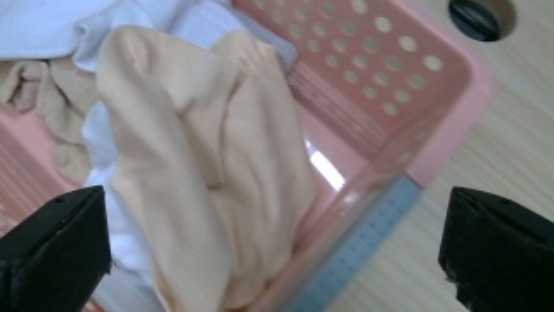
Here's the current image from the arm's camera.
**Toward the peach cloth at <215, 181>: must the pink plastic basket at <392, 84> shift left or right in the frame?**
left

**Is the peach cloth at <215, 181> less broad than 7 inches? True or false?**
true

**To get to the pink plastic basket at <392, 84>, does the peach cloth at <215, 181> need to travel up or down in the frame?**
up

